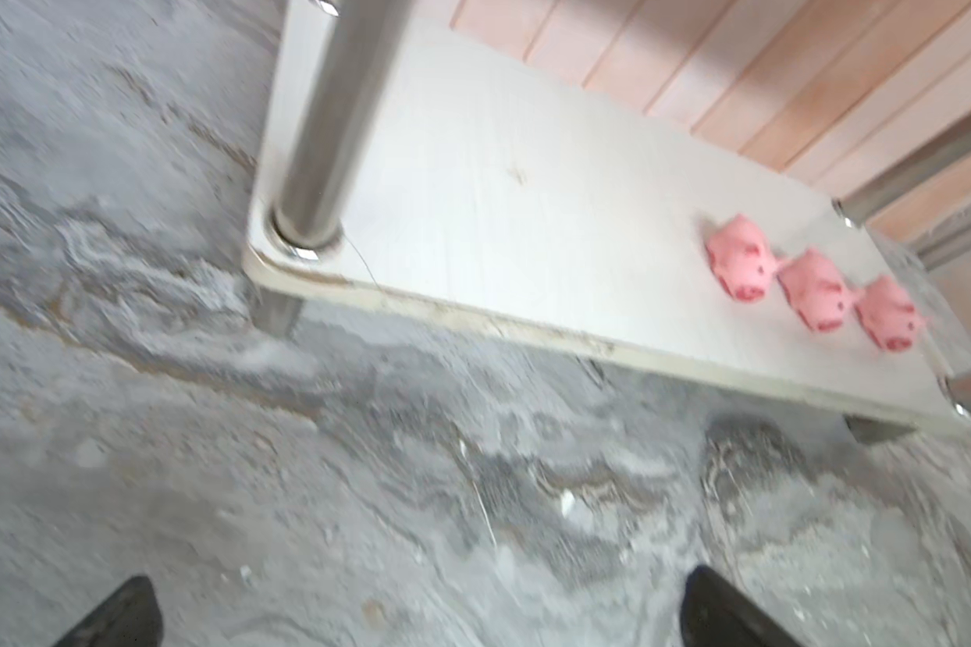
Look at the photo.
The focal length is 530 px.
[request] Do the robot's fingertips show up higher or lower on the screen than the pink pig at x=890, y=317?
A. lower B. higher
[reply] A. lower
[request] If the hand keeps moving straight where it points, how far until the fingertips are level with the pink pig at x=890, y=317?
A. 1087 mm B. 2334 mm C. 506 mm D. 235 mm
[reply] D. 235 mm
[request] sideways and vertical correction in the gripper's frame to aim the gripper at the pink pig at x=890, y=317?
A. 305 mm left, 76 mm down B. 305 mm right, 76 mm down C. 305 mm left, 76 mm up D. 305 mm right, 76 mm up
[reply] B. 305 mm right, 76 mm down
